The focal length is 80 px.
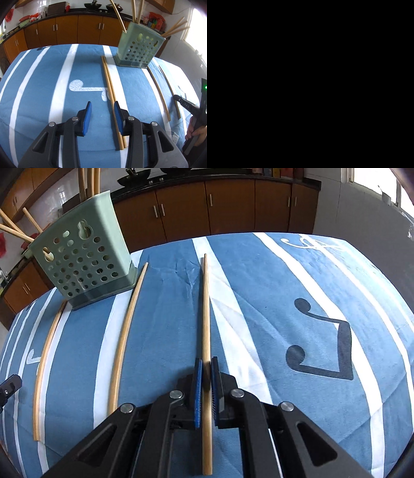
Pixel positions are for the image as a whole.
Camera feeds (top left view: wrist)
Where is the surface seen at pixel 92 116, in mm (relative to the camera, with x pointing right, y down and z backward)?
(-20, 59, -136)

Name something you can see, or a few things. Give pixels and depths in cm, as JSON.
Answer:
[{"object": "blue white-striped tablecloth", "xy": [38, 84], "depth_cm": 15.1}, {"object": "perforated pale-green plastic utensil holder", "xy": [139, 51], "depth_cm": 20.3}]

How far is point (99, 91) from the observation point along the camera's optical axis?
172 millimetres

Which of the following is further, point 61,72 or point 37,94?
point 61,72

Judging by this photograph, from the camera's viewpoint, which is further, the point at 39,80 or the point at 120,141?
the point at 39,80

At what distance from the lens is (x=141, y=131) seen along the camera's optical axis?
0.06 meters

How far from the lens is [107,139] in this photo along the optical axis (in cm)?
11.4

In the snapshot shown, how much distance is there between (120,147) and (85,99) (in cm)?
11.5

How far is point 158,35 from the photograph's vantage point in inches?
5.93

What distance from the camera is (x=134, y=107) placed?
162 mm

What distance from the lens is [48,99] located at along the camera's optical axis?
0.14 meters

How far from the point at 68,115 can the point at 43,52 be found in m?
0.28

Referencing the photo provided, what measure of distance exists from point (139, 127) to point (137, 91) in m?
0.14

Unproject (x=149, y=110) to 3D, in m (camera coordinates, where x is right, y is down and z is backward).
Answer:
(0.112, 0.063, -0.161)

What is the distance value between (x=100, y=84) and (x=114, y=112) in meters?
0.07

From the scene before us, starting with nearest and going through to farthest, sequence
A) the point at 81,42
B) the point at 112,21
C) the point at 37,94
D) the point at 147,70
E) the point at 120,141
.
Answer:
the point at 120,141, the point at 37,94, the point at 147,70, the point at 112,21, the point at 81,42

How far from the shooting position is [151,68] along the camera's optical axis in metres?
0.28

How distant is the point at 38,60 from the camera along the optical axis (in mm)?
201
